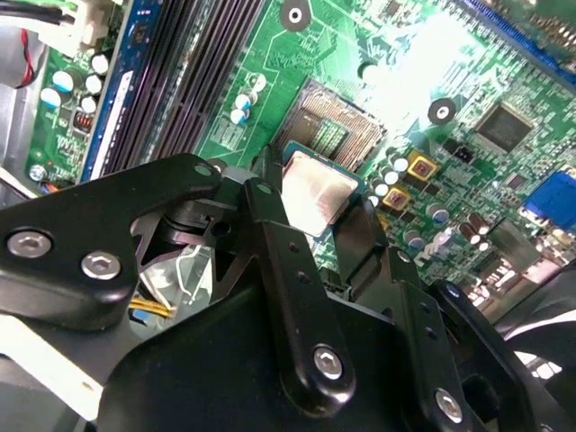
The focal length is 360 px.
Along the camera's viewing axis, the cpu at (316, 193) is 15.3 centimetres out.
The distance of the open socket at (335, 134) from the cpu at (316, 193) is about 2.9 centimetres.
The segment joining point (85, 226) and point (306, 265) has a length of 4.9 centimetres.
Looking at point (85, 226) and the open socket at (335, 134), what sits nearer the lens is point (85, 226).
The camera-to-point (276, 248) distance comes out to 8.6 centimetres.
